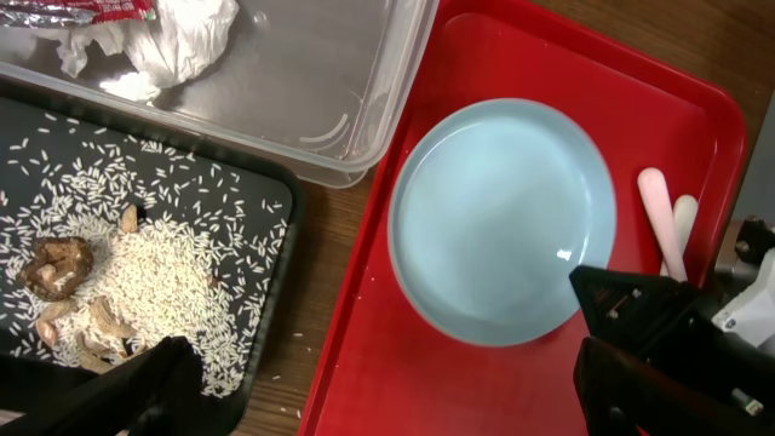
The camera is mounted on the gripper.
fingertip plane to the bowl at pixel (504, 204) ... 213 mm
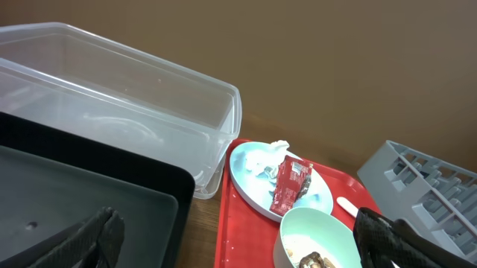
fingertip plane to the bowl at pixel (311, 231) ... 159 mm
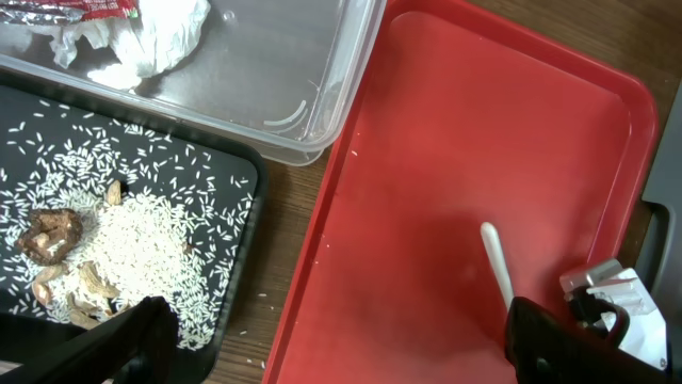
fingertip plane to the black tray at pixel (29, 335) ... 111 mm
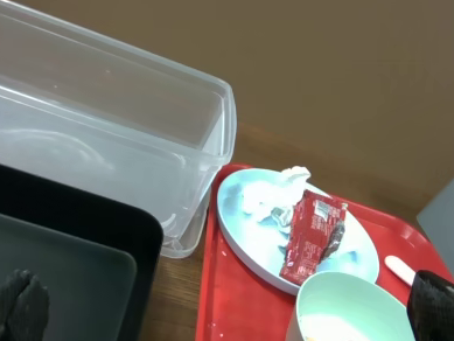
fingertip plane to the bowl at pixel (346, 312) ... 157 mm
